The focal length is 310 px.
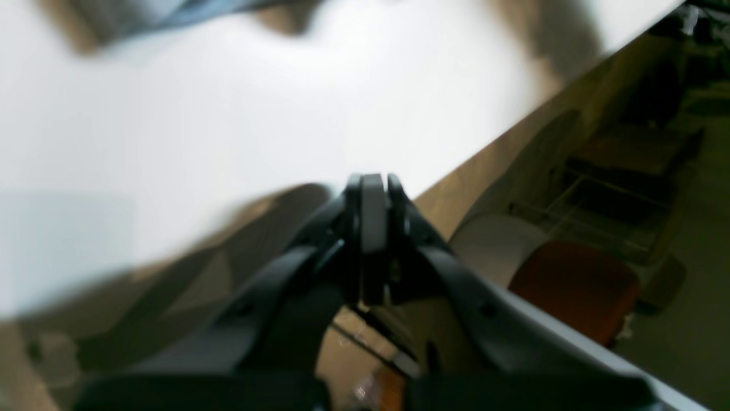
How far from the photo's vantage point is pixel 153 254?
0.322 ft

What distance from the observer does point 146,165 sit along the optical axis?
0.088 metres

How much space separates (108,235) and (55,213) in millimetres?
13

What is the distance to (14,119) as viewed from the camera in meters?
0.070

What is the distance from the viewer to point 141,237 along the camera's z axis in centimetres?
9.4

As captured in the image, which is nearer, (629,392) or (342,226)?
(629,392)

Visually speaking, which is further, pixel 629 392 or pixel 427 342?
pixel 427 342

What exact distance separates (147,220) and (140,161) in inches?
0.72

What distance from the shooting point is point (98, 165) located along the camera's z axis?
3.23 inches

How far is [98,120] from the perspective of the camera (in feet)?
0.258

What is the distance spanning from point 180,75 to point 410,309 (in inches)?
3.69

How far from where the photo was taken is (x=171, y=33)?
0.080m

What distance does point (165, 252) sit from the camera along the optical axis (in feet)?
0.328

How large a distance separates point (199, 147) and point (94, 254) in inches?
1.70

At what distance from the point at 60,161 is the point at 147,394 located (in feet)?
0.243

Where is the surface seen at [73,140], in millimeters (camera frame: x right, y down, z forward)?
(-75, -17, 78)

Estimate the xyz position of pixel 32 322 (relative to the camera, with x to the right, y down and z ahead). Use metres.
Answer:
(-0.097, 0.033, 0.087)

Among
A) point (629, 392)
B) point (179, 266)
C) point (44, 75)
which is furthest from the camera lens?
point (179, 266)

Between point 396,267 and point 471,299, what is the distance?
0.035m

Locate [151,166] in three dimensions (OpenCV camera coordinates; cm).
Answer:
(-6.3, -1.2, 8.9)

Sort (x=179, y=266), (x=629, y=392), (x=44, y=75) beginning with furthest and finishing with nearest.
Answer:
(x=179, y=266), (x=44, y=75), (x=629, y=392)

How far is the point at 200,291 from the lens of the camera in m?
0.111

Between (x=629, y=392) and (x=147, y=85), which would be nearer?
(x=629, y=392)
